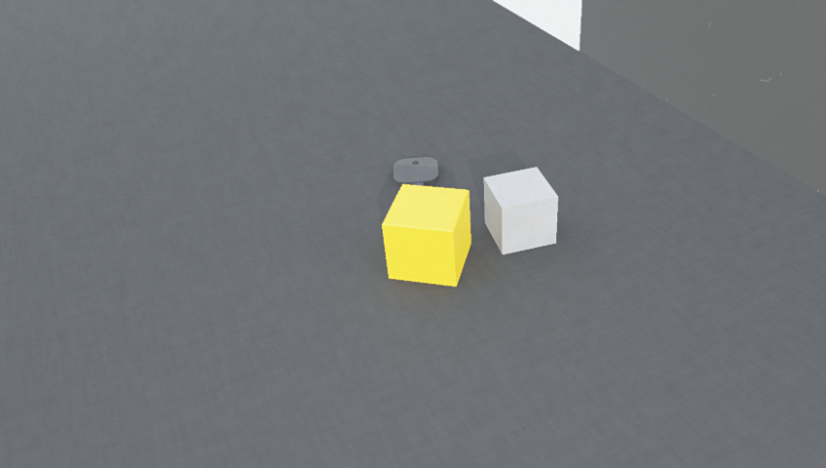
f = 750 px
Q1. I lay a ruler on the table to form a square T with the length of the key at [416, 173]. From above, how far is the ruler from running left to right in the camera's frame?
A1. roughly 2°

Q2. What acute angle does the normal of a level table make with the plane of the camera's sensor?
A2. roughly 37°

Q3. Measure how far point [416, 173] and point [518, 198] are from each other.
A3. roughly 8 centimeters

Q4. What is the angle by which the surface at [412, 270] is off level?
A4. roughly 90°

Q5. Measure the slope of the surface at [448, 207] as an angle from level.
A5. roughly 0°

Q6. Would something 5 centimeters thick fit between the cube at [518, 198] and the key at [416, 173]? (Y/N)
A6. N

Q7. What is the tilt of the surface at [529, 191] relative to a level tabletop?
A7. roughly 0°

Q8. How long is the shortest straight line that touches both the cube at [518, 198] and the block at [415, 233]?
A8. roughly 1 centimeter

